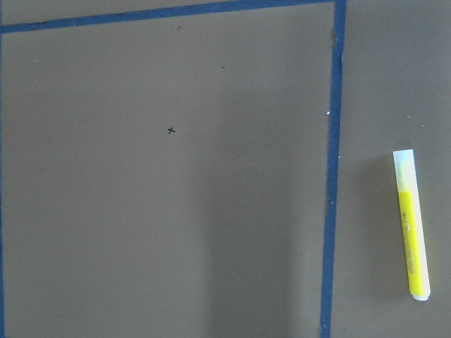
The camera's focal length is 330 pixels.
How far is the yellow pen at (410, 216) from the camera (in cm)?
29.1
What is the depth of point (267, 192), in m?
0.325
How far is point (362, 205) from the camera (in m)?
0.303
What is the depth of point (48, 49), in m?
0.383
